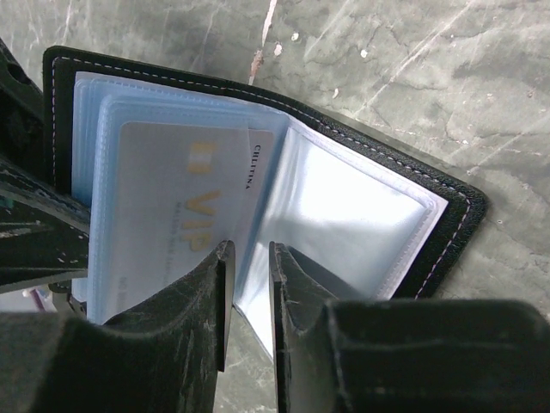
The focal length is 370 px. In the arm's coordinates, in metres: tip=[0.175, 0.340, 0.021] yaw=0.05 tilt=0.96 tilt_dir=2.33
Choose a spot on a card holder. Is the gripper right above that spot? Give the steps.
Card holder: pixel (369, 211)
Where the gripper would land: (275, 243)
Error right in the picture ≈ 0.045 m
Error up in the picture ≈ 0.021 m
Picture right, in the arm's axes = (cos(yaw), sin(yaw)) = (cos(0.05), sin(0.05)) = (0.999, 0.050)
Picture up, in the arm's axes = (-sin(yaw), cos(yaw)) = (-0.050, 0.999)
Move = error right × picture right + error up × picture up = 0.045 × (0.999, 0.050) + 0.021 × (-0.050, 0.999) = (0.044, 0.023) m
New position = tip + move = (0.175, 0.340) + (0.044, 0.023) = (0.219, 0.363) m
Length of the move = √(0.044² + 0.023²) = 0.050 m
Lined up (within 0.02 m)? 0.050 ≥ 0.02, so no
